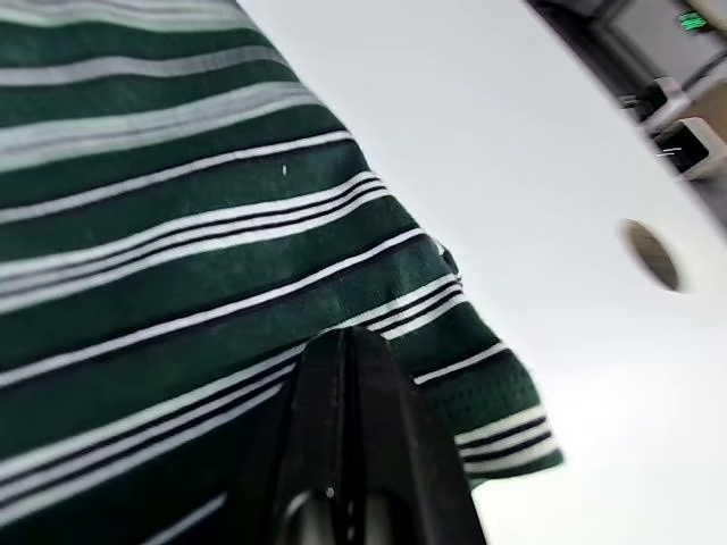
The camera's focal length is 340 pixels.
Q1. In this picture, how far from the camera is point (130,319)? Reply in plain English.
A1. Looking through the camera, point (130,319) is about 9.1 cm away.

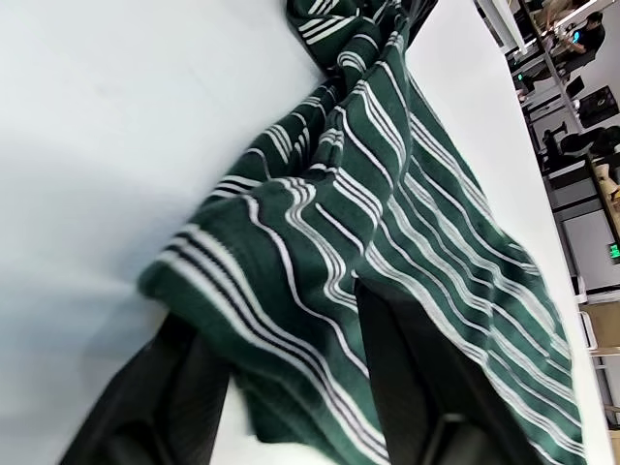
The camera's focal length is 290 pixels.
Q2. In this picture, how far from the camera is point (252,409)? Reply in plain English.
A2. Looking through the camera, point (252,409) is about 8.9 cm away.

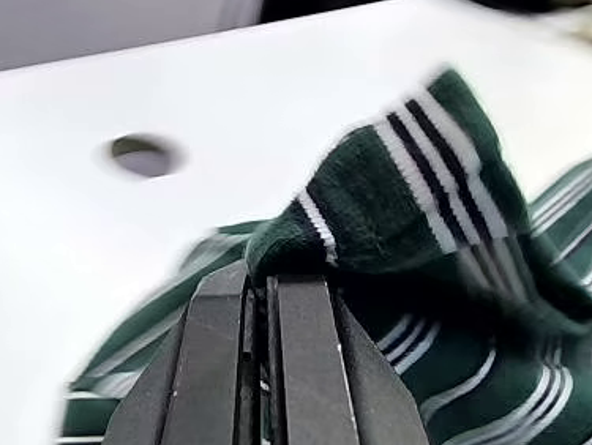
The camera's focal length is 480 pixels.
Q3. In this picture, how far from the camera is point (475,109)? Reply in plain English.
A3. Looking through the camera, point (475,109) is about 10.1 cm away.

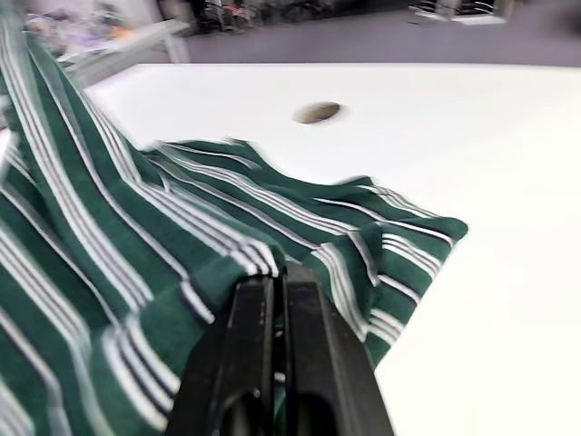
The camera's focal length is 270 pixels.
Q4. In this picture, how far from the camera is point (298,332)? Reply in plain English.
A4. Looking through the camera, point (298,332) is about 6.3 cm away.

